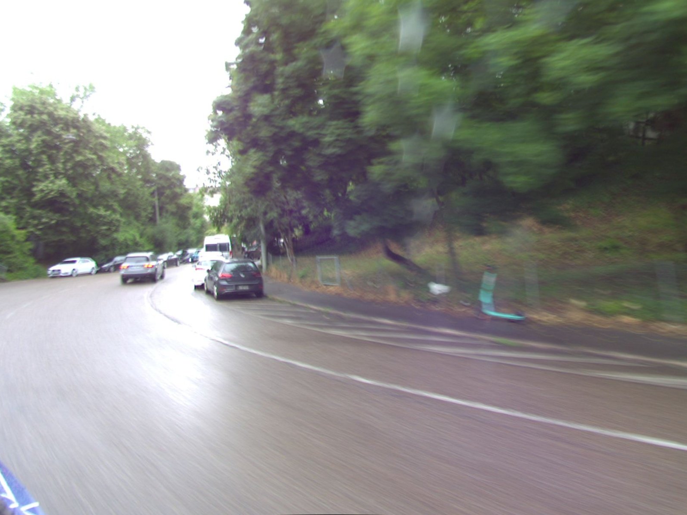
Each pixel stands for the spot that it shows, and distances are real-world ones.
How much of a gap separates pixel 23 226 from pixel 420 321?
3746cm

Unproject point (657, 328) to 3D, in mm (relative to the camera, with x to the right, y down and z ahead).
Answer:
(5557, 1229, 7706)

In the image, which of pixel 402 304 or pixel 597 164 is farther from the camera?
pixel 402 304

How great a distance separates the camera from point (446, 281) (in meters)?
13.5

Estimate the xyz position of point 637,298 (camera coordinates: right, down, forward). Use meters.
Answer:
(6.14, 0.83, 9.07)

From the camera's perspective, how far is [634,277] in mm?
10718

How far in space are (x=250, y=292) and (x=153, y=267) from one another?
11.9 metres

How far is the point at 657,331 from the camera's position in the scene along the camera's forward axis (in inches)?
299

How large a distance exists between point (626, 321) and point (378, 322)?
5077mm

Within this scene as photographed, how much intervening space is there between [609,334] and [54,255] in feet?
141

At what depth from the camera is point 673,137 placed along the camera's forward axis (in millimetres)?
8173

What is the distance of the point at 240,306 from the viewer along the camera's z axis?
14779mm

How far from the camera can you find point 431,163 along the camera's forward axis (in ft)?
25.3

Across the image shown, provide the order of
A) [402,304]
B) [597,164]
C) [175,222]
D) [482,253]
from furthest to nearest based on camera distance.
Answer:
[175,222]
[482,253]
[402,304]
[597,164]

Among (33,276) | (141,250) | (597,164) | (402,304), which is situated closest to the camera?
(597,164)

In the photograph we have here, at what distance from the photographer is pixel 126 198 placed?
50677mm

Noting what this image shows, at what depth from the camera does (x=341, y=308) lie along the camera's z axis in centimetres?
1289

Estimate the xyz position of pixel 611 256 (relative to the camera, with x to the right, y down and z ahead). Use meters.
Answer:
(8.80, -0.01, 14.28)

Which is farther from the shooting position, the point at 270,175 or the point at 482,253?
the point at 482,253

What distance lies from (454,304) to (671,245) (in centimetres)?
858

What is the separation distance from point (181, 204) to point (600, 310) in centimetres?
5755

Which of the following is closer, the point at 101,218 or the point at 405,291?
the point at 405,291

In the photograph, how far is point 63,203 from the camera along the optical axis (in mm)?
35505
